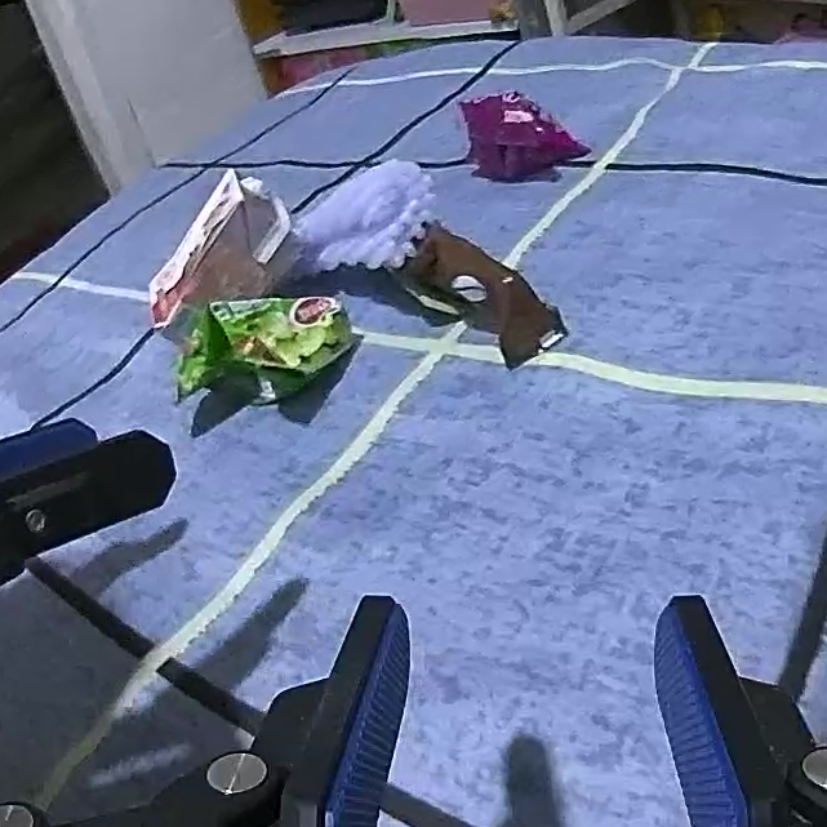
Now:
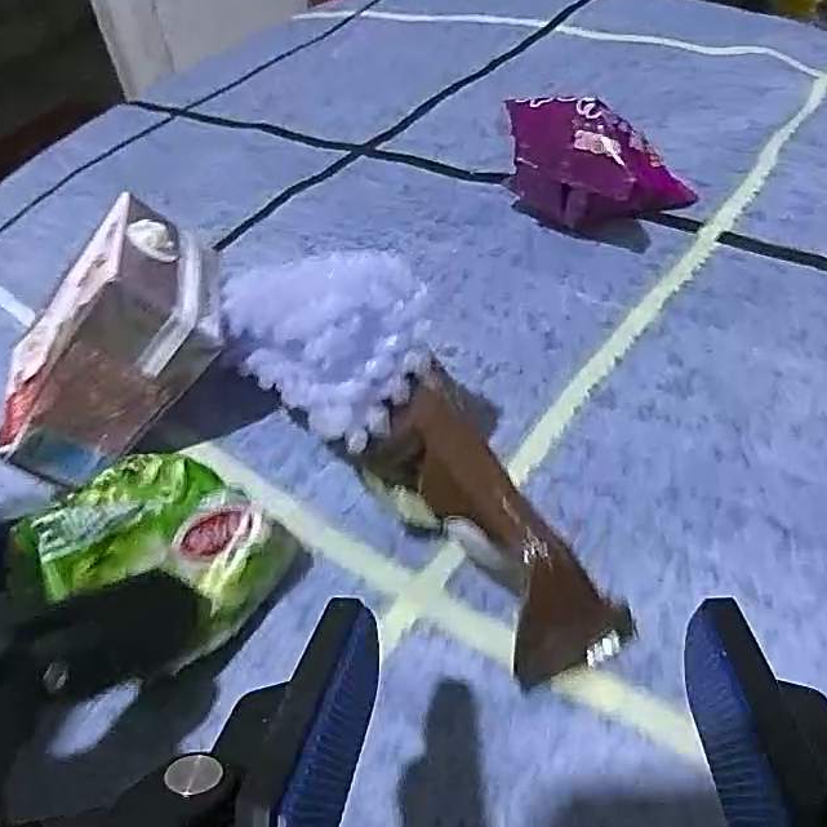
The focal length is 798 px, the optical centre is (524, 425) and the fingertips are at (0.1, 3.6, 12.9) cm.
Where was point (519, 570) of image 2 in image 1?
[499, 293]
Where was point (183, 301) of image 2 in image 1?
[281, 217]
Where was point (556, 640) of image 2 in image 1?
[520, 331]
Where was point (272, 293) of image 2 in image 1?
[337, 204]
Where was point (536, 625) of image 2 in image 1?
[507, 321]
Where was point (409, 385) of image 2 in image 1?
[425, 228]
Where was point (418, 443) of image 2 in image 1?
[433, 254]
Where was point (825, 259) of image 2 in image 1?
[672, 165]
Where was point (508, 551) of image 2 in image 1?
[492, 286]
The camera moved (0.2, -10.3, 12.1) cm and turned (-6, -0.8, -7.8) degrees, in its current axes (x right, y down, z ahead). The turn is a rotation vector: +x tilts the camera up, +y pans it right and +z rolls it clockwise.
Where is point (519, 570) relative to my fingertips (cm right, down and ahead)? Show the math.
Same point in image 1: (499, 293)
Lens distortion: small
Corrected for the turn = (499, 293) rotated by (6, 0.8, 7.8) degrees = (534, 204)
Shift in y = 204 - 570 = -366 px
Pixels from centre = 204 - 425 = -221 px
Depth = (focal length · move down - pixels from centre · move ahead) / shift = (798 · (-10.3) - (-221) · 12.1) / (-366) = (-8219.4 - (-2674.1)) / (-366) = -5545.3 / (-366) = 15.2 cm
Right of the camera = (x - centre x) · depth / focal length = (519 - 524) · 15.2 / 798 = -0.1 cm
Down from the camera = (y - centre y) · depth / focal length = (570 - 425) · 15.2 / 798 = 2.8 cm
Offset = (right, down, depth) - fingertips = (-0.1, 2.8, 15.2) - (0.1, 3.6, 12.9) = (-0.2, -0.8, 2.3) cm
Is that point where the fingertips would close? no
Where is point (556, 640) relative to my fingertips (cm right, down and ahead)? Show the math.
Same point in image 1: (520, 331)
Lens distortion: small
Corrected for the turn = (520, 331) rotated by (6, 0.8, 7.8) degrees = (550, 246)
Shift in y = 246 - 640 = -394 px
Pixels from centre = 246 - 425 = -179 px
Depth = (focal length · move down - pixels from centre · move ahead) / shift = (798 · (-10.3) - (-179) · 12.1) / (-394) = (-8219.4 - (-2165.9)) / (-394) = -6053.5 / (-394) = 15.4 cm
Right of the camera ≈ 0.6 cm
Down from the camera ≈ 4.3 cm
Offset = (right, down, depth) - fingertips = (0.6, 4.3, 15.4) - (0.1, 3.6, 12.9) = (0.5, 0.7, 2.5) cm
Is that point where the fingertips would close? no
